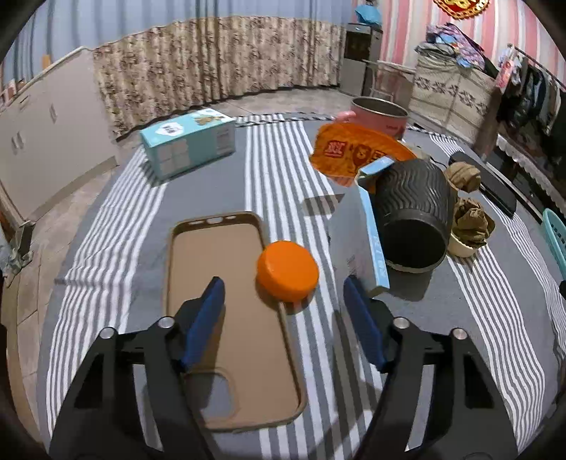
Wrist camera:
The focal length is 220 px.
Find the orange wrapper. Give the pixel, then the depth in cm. column 353, row 151, 16.3 centimeters
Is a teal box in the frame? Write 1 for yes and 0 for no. 1
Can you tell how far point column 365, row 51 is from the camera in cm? 185.4 centimeters.
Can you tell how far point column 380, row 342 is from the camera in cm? 6.4 centimeters.
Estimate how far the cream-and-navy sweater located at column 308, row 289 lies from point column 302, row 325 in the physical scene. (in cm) Not in view.
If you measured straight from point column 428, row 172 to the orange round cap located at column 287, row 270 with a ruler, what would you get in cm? 12.9 centimeters.
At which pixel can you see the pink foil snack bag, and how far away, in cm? Not in the image.
